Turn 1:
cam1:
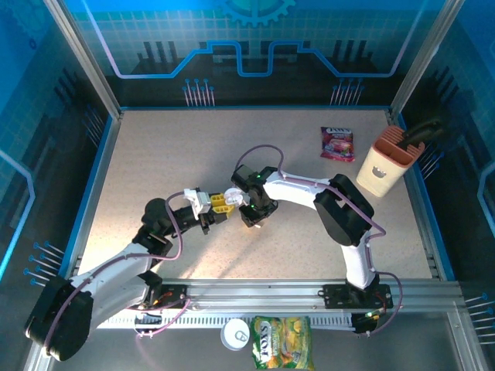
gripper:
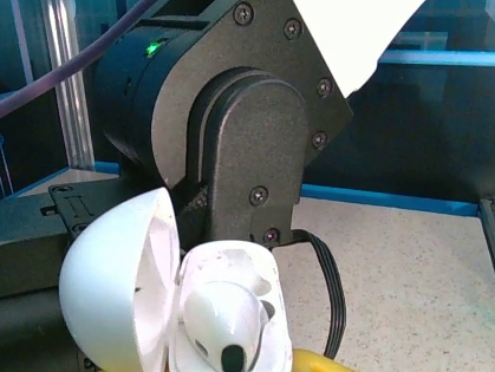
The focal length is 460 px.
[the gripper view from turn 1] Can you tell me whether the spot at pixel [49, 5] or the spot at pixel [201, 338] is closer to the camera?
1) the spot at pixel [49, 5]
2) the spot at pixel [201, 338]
2
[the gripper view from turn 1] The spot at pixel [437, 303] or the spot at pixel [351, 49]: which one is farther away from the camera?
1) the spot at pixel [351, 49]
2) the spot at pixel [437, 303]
2
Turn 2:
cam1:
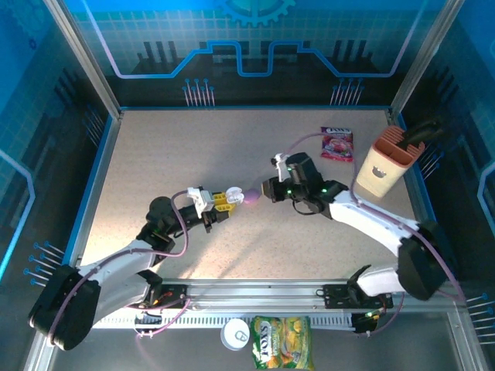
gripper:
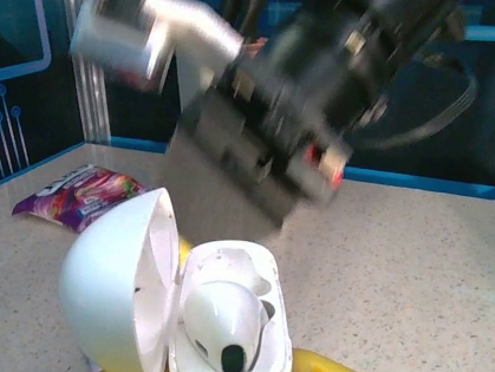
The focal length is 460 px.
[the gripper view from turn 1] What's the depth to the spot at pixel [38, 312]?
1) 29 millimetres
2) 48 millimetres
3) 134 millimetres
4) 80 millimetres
3
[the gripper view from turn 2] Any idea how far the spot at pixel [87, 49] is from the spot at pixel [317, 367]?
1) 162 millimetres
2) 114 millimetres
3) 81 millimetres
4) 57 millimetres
1
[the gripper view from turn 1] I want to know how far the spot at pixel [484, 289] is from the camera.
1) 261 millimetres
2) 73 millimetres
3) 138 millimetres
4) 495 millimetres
4
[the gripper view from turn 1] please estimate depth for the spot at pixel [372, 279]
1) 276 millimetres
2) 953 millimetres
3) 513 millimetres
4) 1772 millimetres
3
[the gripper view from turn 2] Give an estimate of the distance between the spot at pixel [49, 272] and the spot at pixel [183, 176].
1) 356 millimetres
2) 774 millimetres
1
